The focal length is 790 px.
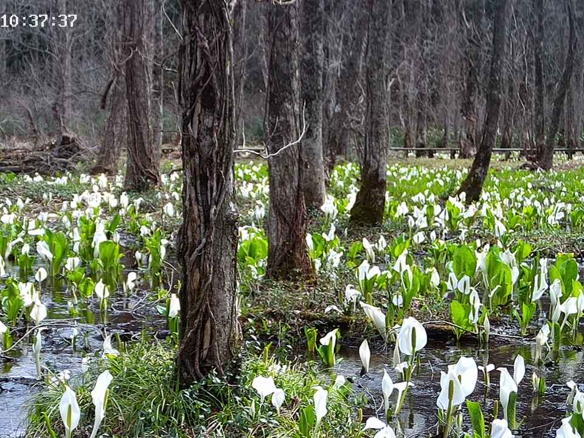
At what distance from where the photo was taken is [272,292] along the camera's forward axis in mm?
5268

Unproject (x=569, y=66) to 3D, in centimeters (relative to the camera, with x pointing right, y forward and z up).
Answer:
(554, 1597, 306)

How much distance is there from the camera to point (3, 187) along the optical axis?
38.8 feet

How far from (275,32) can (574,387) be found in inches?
142

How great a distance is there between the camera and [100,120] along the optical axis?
28.4 meters

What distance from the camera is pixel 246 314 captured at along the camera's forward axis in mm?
4993

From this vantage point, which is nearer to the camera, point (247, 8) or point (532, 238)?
point (532, 238)

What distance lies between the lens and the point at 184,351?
3.35m

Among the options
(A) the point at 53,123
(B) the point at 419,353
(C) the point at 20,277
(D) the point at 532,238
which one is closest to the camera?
(B) the point at 419,353

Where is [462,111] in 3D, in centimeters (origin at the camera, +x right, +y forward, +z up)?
(520, 2430, 329)

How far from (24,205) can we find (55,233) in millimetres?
2558

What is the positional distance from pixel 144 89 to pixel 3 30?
18243 millimetres

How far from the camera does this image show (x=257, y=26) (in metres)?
26.8

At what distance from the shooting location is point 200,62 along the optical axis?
10.5 ft

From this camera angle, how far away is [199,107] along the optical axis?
322cm

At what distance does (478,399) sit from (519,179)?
11.1 meters

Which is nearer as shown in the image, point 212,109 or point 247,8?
point 212,109

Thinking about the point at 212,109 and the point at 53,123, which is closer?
the point at 212,109

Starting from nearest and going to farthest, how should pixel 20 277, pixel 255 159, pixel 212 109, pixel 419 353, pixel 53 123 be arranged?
pixel 212 109 < pixel 419 353 < pixel 20 277 < pixel 255 159 < pixel 53 123

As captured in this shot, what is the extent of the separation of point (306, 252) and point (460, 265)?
110cm

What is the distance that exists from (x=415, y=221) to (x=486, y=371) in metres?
4.55

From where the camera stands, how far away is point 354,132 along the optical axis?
682 inches

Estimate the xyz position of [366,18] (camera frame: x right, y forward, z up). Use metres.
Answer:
(1.44, 15.35, 3.89)
